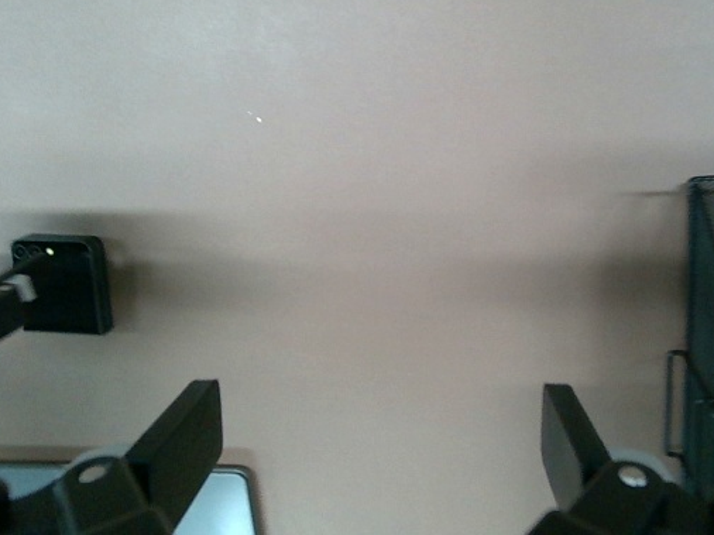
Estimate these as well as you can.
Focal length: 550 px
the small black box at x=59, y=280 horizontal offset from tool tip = Left by 11 in
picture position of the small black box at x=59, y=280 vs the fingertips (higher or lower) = Higher
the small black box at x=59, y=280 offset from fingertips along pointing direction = 11 in
